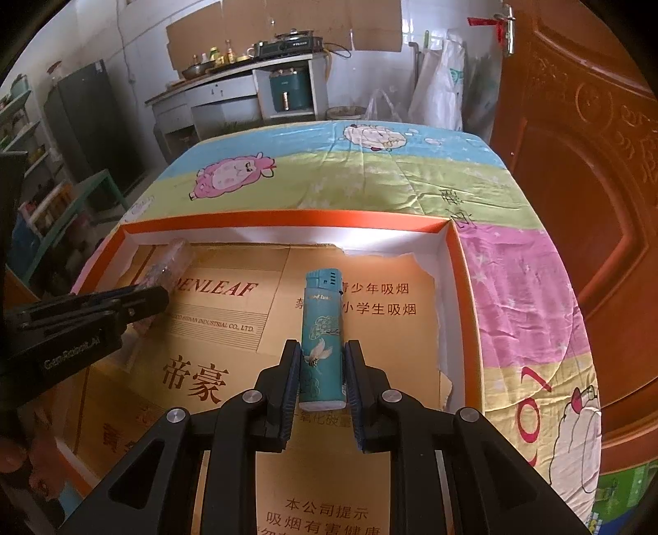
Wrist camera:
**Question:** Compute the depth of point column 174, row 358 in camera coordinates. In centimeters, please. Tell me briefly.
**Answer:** From the viewpoint of this photo, point column 174, row 358 is 13.6 cm away.

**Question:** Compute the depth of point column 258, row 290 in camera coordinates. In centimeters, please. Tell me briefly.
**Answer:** From the viewpoint of this photo, point column 258, row 290 is 16.4 cm away.

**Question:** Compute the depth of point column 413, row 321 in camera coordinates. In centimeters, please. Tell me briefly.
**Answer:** From the viewpoint of this photo, point column 413, row 321 is 14.0 cm away.

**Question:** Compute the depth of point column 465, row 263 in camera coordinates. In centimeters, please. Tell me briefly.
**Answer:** From the viewpoint of this photo, point column 465, row 263 is 12.3 cm away.

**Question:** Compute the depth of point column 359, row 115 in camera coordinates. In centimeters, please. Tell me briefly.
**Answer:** From the viewpoint of this photo, point column 359, row 115 is 131.8 cm away.

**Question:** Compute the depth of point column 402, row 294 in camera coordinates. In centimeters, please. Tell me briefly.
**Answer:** From the viewpoint of this photo, point column 402, row 294 is 15.1 cm away.

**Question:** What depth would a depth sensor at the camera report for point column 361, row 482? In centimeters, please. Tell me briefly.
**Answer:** In this image, the depth of point column 361, row 482 is roughly 9.3 cm.

